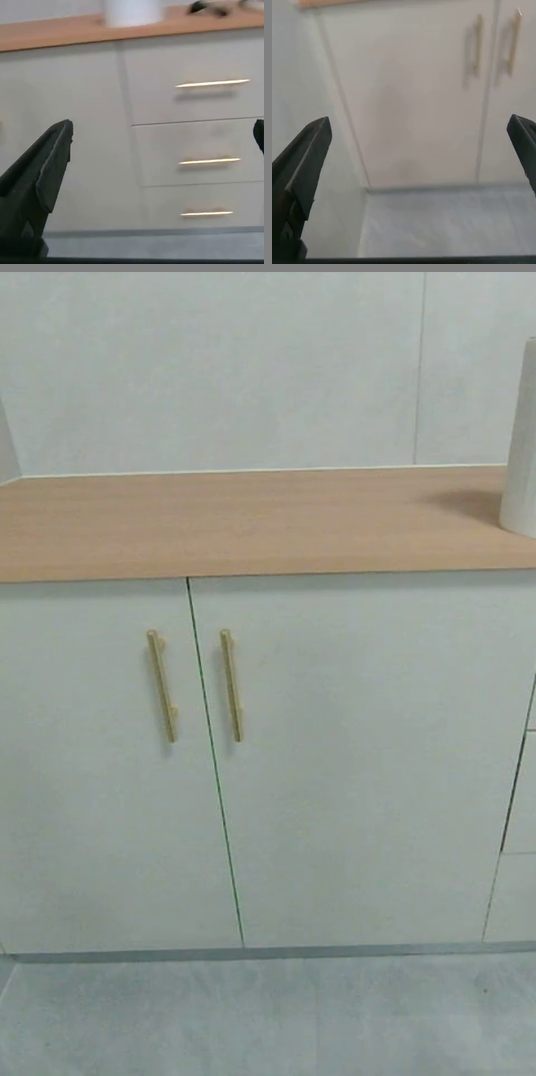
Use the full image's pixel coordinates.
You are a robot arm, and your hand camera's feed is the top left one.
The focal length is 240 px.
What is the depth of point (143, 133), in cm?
65.6
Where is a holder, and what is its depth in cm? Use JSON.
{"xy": [132, 11], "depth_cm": 49.8}
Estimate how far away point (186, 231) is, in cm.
94.6
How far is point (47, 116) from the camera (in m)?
0.64
